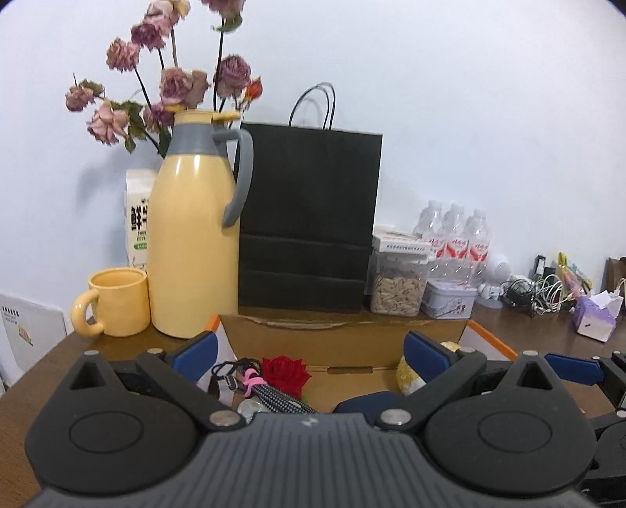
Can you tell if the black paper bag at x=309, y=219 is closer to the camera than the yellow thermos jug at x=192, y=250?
No

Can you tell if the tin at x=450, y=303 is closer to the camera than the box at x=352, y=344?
No

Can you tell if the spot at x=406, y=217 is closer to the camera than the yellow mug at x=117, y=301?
No

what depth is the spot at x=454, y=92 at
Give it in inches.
Around 22 inches

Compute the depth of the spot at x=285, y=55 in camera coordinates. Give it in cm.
Around 52 centimetres

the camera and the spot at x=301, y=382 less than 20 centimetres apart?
No

